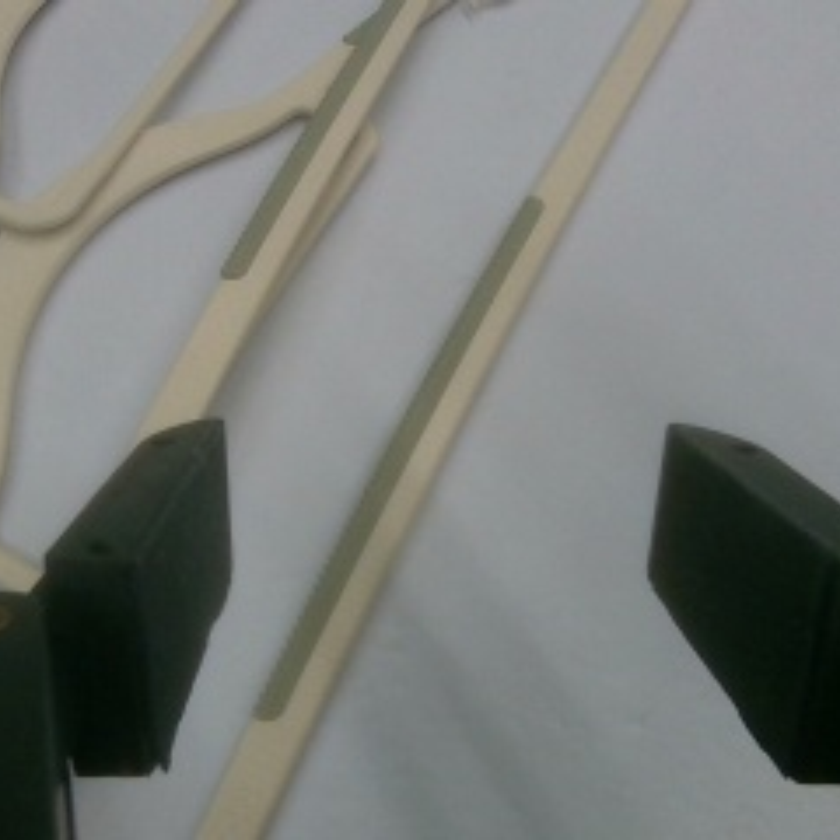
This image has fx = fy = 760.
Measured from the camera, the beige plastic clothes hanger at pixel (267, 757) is 14.9 cm away.
